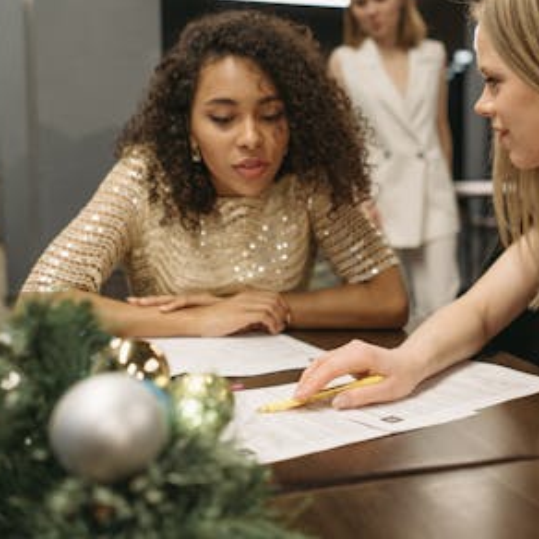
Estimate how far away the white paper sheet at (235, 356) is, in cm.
142.9
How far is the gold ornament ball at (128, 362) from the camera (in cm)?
71.5
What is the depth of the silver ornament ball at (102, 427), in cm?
46.2
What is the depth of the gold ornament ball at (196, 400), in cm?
58.8
